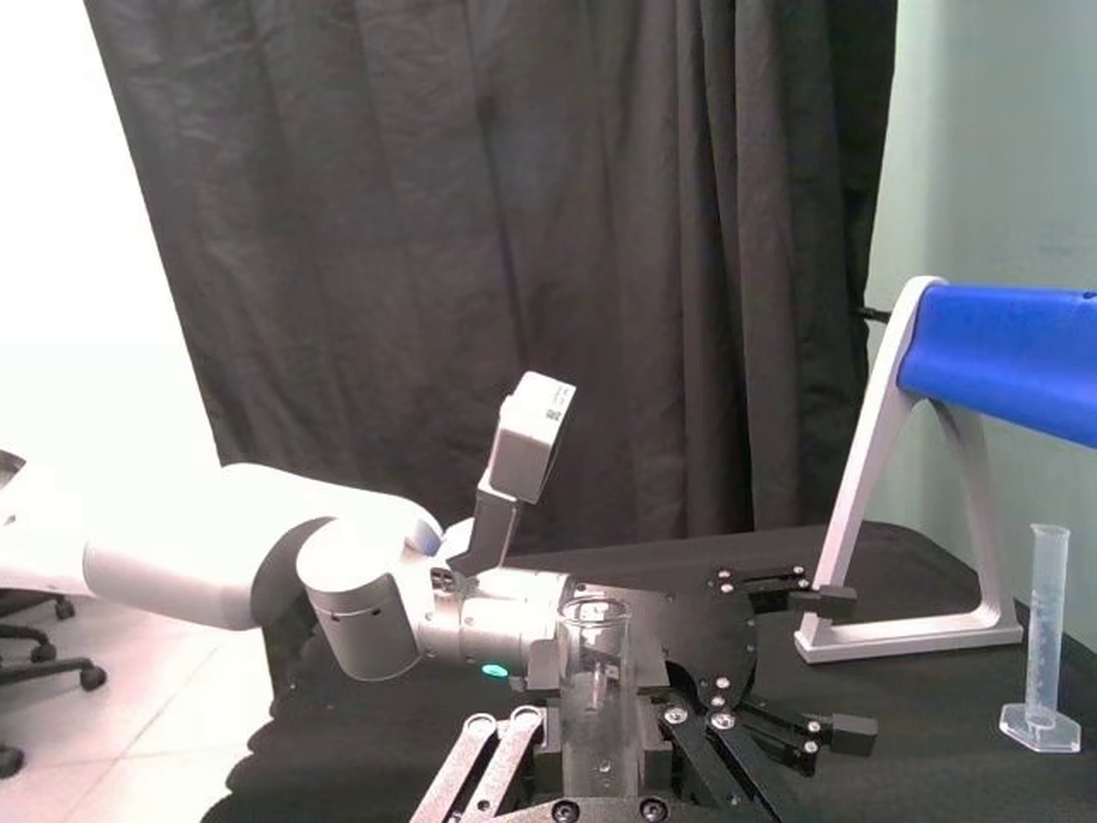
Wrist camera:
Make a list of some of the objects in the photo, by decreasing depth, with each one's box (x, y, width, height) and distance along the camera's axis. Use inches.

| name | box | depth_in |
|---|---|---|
| black office chair | [0, 597, 106, 181] | 72.1 |
| black curtain | [86, 0, 809, 549] | 46.9 |
| clear graduated cylinder | [999, 525, 81, 228] | 16.1 |
| blue and white rack | [795, 278, 302, 386] | 13.6 |

